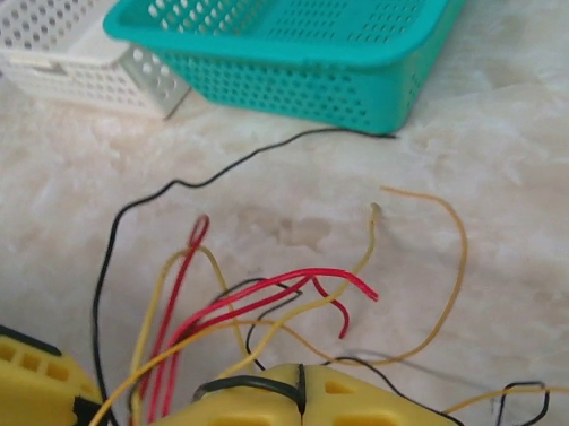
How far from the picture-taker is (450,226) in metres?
0.28

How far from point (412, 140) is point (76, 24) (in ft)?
1.58

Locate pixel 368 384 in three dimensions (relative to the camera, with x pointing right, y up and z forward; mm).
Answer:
(15, -32, 81)

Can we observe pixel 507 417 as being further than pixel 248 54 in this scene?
No

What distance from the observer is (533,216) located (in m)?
0.27

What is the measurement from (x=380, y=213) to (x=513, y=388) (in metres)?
0.13

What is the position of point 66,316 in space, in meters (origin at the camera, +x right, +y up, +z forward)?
(-0.164, -0.078, 0.338)

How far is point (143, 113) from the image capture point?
0.44m

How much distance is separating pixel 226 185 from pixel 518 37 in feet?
0.87

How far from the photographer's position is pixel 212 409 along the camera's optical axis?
72 mm

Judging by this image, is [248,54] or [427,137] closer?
[248,54]

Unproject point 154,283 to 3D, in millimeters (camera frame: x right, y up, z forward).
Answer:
(-95, -52, 330)

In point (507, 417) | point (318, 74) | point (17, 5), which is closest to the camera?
point (507, 417)

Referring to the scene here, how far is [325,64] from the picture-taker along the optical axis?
0.825 feet

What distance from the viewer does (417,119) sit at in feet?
1.11

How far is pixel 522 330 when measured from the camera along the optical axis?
234mm

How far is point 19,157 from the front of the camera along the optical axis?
1.568ft

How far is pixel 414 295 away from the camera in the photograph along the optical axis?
26.3 cm

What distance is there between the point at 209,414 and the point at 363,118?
0.906 ft

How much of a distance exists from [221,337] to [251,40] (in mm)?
189

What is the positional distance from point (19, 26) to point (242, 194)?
38.4cm

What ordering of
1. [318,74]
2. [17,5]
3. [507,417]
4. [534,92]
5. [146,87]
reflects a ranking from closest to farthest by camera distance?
[507,417]
[318,74]
[534,92]
[146,87]
[17,5]

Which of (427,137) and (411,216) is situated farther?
(427,137)
